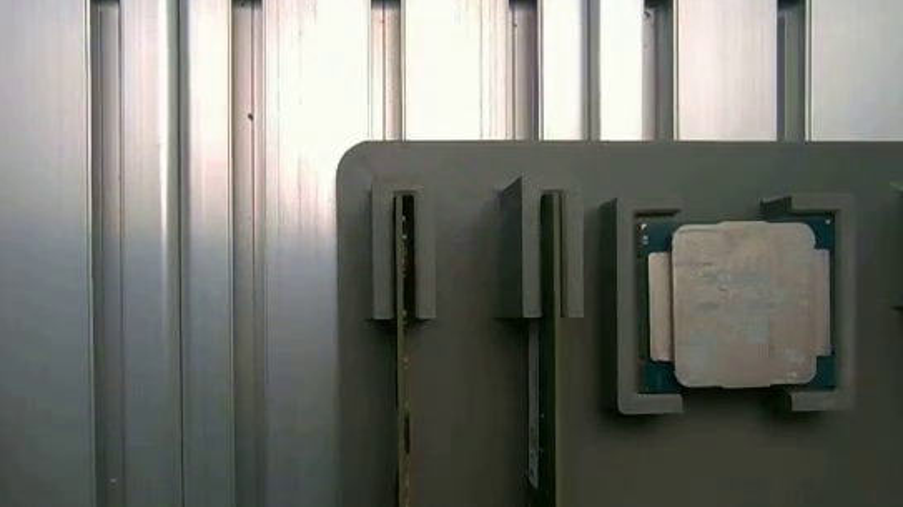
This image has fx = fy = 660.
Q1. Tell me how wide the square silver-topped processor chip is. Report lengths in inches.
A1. 1.9 inches

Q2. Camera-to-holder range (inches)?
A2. 7.2 inches

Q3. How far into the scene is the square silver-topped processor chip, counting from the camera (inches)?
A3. 6.7 inches

